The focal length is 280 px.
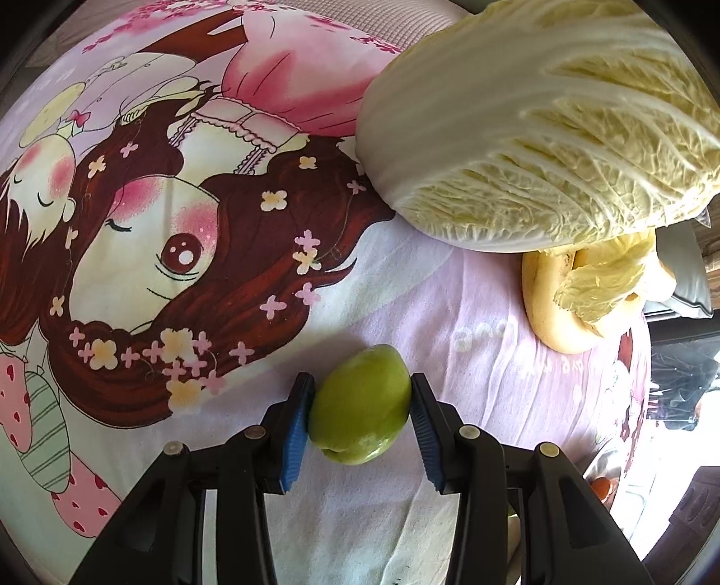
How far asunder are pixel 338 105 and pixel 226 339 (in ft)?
0.525

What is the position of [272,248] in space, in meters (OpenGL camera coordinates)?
(-0.040, 0.020, -0.121)

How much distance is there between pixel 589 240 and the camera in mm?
75

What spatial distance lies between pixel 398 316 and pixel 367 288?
0.021 metres

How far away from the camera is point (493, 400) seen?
0.148 meters

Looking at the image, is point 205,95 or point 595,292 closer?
point 595,292

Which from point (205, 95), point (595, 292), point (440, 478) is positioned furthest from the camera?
point (205, 95)

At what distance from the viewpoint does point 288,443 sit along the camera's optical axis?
7.2 cm

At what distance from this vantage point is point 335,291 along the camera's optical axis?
5.08 inches

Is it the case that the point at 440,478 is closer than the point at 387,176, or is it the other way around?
the point at 440,478

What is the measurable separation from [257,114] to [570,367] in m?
0.304

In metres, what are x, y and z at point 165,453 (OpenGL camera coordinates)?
(-0.060, -0.048, -0.058)

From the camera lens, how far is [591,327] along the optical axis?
0.491 feet

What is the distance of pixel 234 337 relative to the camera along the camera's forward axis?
0.110 m

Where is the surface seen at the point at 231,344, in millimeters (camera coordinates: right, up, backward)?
(-56, -22, -109)

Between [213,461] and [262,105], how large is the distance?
179mm

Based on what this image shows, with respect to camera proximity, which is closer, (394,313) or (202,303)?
(202,303)

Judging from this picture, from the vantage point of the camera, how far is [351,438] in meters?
0.091

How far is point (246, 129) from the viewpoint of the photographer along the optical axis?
124 millimetres

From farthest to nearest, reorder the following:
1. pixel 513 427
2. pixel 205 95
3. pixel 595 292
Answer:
pixel 513 427 → pixel 205 95 → pixel 595 292

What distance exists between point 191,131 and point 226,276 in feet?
0.286

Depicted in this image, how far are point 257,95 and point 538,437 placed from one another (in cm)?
30.8

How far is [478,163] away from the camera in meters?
0.076
